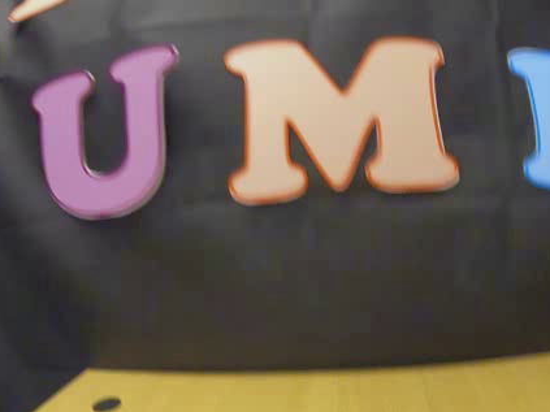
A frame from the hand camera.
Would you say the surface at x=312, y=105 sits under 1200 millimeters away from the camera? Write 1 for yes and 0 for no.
1
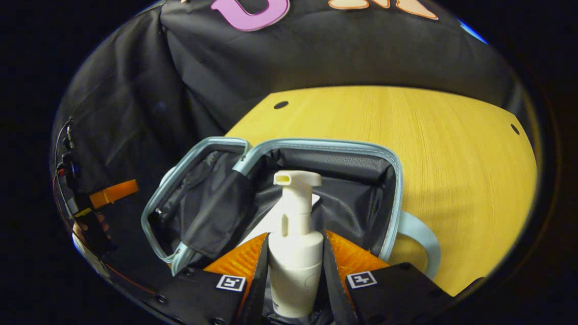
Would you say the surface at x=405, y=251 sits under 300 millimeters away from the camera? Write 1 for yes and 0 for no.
1
